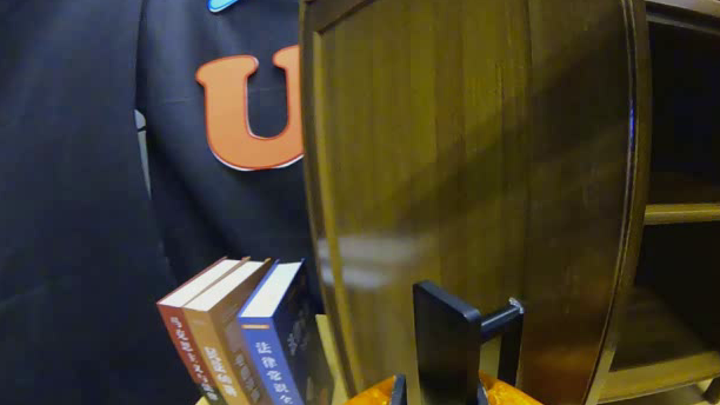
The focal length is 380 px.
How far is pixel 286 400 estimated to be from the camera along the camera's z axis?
416 millimetres

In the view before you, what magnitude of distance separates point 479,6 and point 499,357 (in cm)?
16.2

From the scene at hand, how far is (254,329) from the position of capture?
14.83 inches

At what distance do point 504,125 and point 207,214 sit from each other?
0.82m

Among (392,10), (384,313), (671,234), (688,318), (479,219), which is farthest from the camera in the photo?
(671,234)

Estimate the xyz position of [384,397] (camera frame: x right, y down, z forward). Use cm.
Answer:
(0.5, 8.0, 12.1)

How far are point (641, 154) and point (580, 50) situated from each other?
41 millimetres

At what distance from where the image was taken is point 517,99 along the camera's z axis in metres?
0.12

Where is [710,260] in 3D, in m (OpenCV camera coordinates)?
(0.548, 0.106, 0.398)

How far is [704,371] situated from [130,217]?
110.7 cm

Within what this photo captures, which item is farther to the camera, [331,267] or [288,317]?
[288,317]

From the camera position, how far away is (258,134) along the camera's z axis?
0.78m

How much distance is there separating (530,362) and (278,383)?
36.4cm

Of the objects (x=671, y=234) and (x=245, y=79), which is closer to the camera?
(x=671, y=234)

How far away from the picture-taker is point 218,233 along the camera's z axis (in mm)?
845

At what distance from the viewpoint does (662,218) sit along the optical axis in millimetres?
263

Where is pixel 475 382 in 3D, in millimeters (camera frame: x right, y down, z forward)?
(36, 68, 107)

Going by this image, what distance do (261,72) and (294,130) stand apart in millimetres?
171

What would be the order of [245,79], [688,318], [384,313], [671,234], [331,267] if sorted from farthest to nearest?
[245,79], [671,234], [688,318], [331,267], [384,313]

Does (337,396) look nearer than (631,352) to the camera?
No

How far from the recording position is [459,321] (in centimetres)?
11.0

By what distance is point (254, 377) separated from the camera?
17.76 inches

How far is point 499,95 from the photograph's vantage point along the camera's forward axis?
4.95 inches
